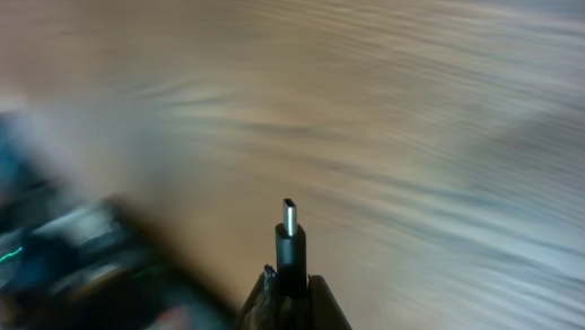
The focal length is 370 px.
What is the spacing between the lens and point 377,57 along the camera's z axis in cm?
19.3

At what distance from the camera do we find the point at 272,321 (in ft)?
0.221

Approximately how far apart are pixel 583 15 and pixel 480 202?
8.9cm

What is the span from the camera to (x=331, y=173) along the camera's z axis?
242 millimetres

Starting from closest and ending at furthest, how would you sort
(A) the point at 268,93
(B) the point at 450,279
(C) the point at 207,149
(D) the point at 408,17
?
(D) the point at 408,17 < (B) the point at 450,279 < (A) the point at 268,93 < (C) the point at 207,149

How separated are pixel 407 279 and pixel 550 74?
139mm

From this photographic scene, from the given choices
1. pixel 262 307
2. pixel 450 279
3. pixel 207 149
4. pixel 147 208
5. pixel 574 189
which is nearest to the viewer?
pixel 262 307

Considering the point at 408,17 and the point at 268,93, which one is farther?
the point at 268,93

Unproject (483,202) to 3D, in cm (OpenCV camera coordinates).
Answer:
(9.4, 1.8, 17.6)

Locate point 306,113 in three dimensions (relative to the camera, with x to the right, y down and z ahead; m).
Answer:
(0.010, -0.034, 0.242)

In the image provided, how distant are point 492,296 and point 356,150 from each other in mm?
107

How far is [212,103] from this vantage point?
1.044 feet

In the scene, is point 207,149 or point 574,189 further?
point 207,149

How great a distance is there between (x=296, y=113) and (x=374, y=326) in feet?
0.517

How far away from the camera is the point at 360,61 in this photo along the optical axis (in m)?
0.201

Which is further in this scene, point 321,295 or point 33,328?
point 33,328

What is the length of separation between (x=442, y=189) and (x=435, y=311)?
7.9 cm

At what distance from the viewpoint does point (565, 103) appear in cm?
14.1

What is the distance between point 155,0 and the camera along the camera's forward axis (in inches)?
13.26

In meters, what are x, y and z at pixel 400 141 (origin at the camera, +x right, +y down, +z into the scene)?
(0.059, -0.013, 0.199)

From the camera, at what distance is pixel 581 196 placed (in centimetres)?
14.6

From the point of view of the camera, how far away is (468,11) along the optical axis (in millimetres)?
155
